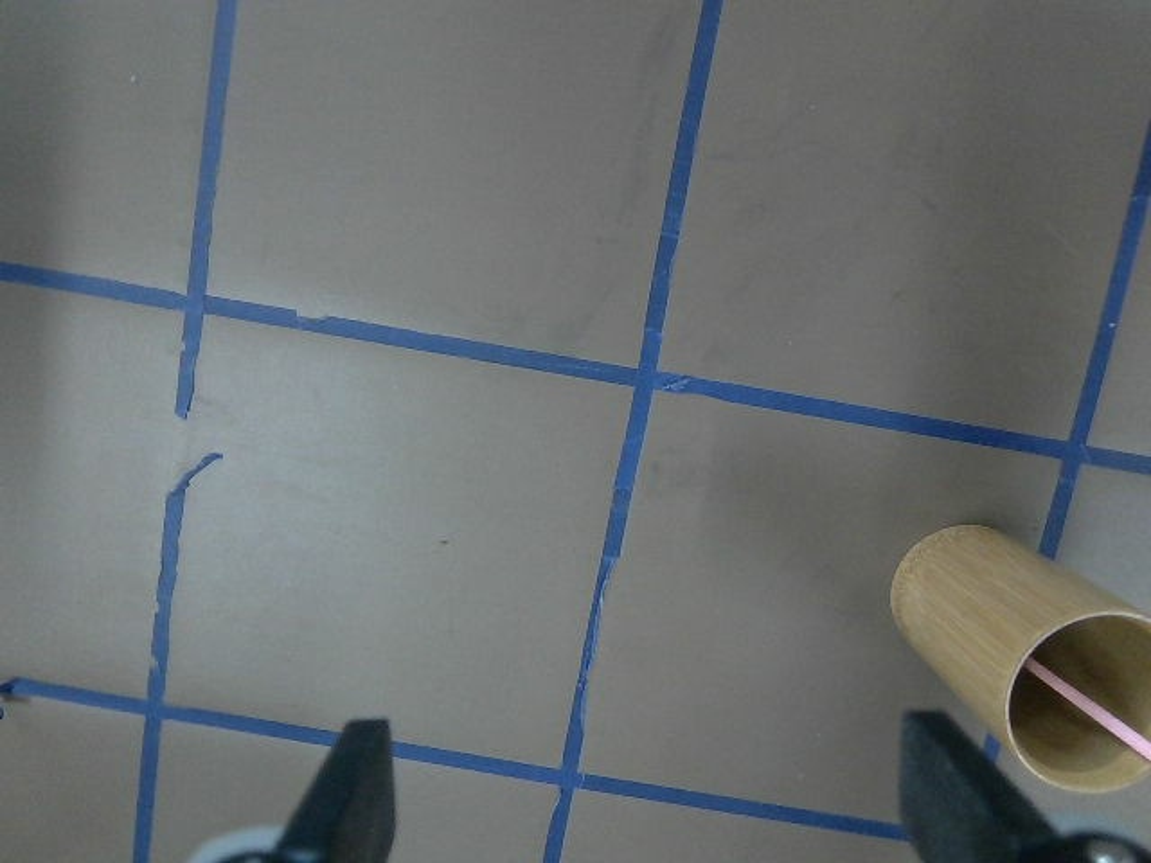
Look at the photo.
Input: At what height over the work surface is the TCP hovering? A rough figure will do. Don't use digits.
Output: Two hundred ninety-six millimetres.
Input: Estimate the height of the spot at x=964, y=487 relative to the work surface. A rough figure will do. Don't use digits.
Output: Zero millimetres.
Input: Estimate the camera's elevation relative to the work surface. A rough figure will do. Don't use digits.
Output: Four hundred forty-five millimetres.
